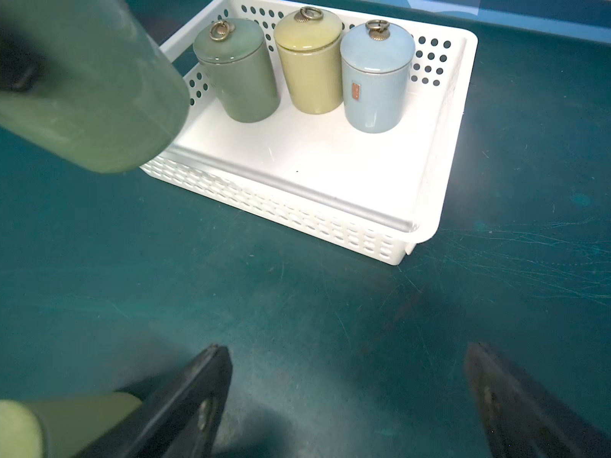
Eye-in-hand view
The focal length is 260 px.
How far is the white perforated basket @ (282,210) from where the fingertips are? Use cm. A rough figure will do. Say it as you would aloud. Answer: Seventeen centimetres
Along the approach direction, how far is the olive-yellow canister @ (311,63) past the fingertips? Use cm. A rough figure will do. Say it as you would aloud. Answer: Twenty-seven centimetres
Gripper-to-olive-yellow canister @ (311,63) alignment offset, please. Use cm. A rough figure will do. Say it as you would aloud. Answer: Four centimetres to the left / ten centimetres up
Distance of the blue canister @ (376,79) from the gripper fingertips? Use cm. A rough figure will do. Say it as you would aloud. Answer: Twenty-six centimetres
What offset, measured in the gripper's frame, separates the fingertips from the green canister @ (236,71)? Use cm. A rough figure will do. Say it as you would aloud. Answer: Twelve centimetres to the left / ten centimetres up / twenty-six centimetres forward
